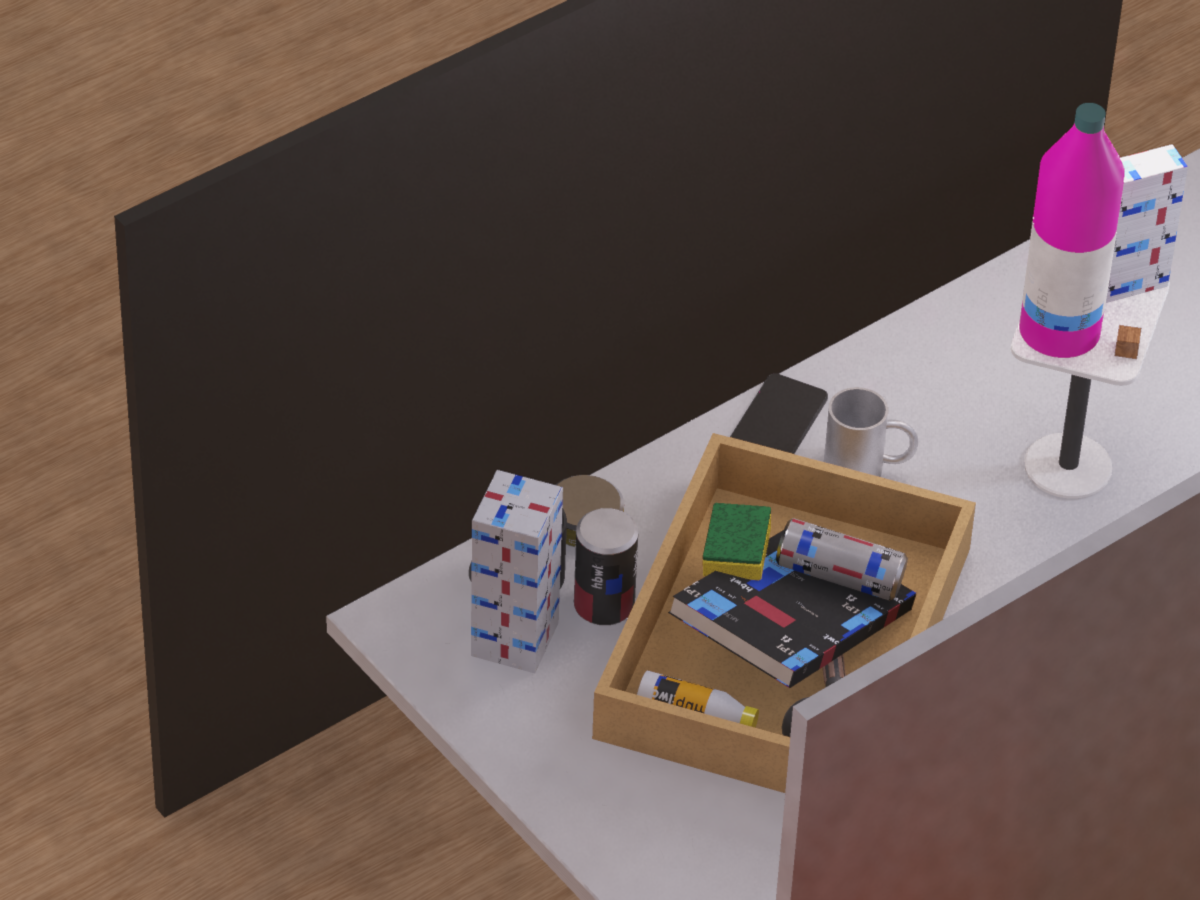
Q: How far back from the lens is the sponge seen at (737, 540)?
A: 4.78 m
Q: What depth does the camera see the surface at (1055, 490) at?
A: 4.95 m
Q: Find the depth of the bottle seen at (1072, 239).
A: 4.64 m
Q: Give me the range from the camera to the book seen at (785, 617).
A: 4.72 m
Q: More than 9 m between the camera and the phone seen at (781, 413)?
A: no
Q: Find how much deeper the surface at (461, 531) is than the surface at (530, 615) in this image.
A: 0.82 m
Q: Checking: how far is the surface at (1108, 351) from my camera right now?
A: 4.77 m
